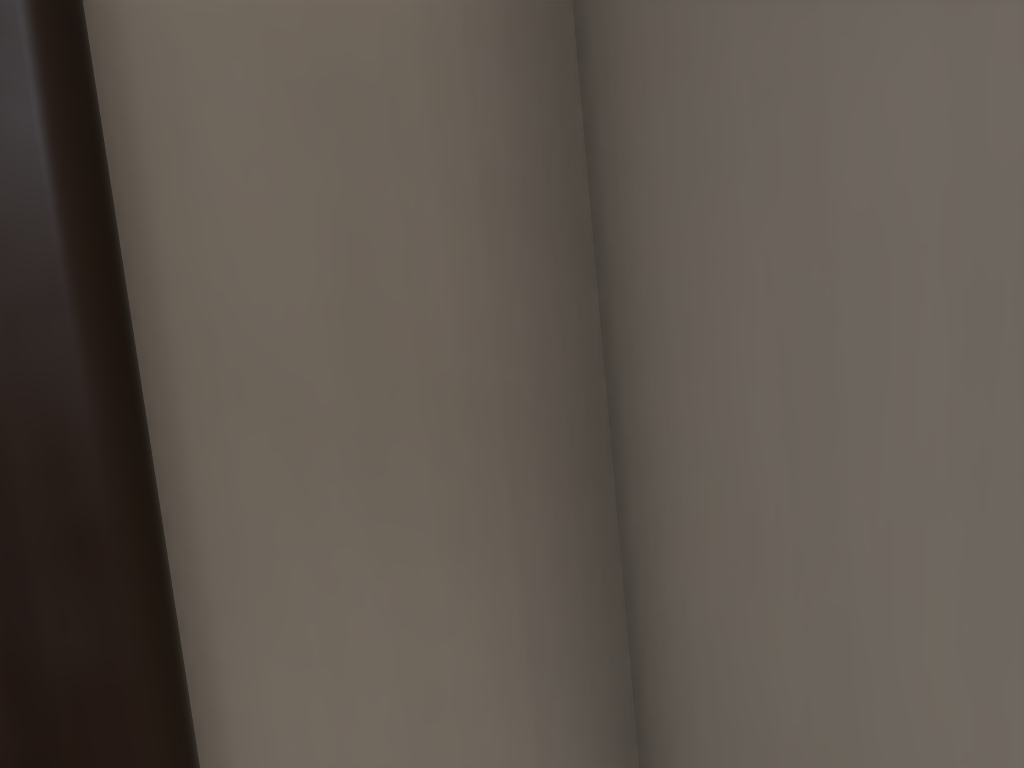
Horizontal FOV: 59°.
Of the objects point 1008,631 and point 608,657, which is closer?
point 1008,631

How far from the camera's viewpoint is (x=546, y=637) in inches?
8.37

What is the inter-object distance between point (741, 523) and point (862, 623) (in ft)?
0.11

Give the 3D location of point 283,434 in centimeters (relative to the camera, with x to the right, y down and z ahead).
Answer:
(-4.9, 1.1, 19.6)

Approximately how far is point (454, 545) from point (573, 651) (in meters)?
0.04

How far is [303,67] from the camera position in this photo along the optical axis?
0.620 ft

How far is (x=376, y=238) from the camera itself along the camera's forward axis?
7.69 inches

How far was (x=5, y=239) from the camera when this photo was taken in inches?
6.79

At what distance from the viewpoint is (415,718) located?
20.8 centimetres

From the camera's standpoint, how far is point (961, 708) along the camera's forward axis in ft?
0.31

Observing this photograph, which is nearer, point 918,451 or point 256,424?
point 918,451

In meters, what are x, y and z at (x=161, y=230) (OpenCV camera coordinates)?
(-0.072, -0.032, 0.187)

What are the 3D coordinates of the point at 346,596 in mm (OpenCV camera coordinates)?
(-37, 47, 202)

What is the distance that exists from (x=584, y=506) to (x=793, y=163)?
113 mm

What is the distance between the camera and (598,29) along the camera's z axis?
7.20 inches

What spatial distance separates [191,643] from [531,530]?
78mm

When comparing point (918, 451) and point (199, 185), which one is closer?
point (918, 451)

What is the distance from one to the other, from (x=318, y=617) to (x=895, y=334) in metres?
0.15

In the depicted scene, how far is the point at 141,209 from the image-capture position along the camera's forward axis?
18.6 centimetres

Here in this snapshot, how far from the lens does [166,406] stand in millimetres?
191

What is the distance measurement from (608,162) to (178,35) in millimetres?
91

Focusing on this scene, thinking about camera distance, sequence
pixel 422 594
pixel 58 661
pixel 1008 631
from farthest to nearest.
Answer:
pixel 422 594
pixel 58 661
pixel 1008 631

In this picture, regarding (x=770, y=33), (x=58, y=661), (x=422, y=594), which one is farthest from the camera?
(x=422, y=594)
